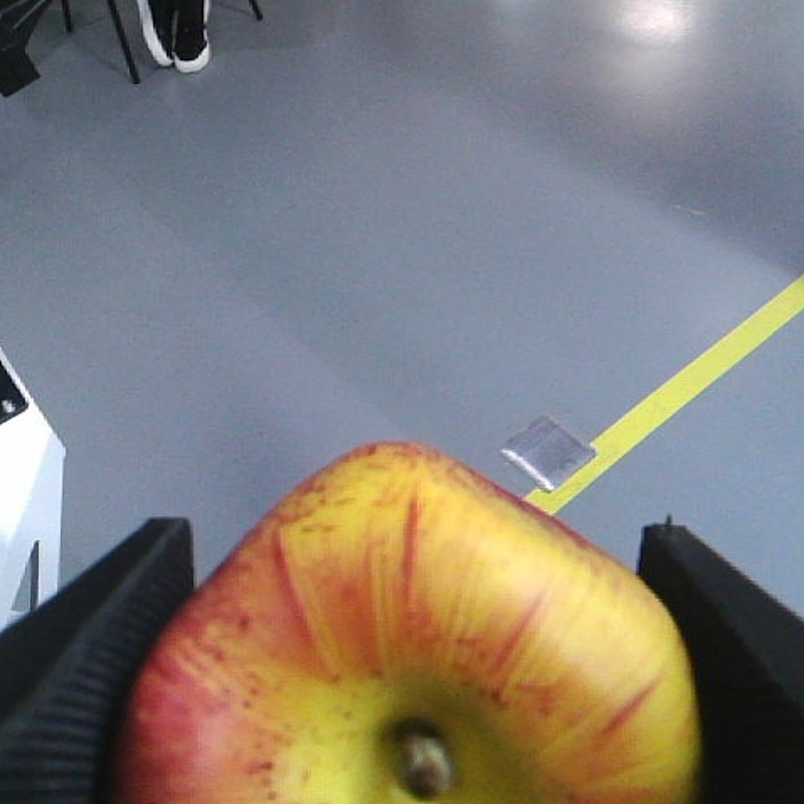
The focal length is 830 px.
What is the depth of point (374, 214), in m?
1.898
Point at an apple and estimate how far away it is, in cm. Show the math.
Position in the image: (409, 640)
Edges: (170, 623), (673, 623)
Span in the image = 673 - 170 = 503 px
True span ~ 5.7 cm
Distance from the camera = focal length * true span / span in the image = 830 * 5.7 / 503 = 9.4 cm
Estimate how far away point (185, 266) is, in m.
1.833
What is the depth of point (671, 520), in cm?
127.8
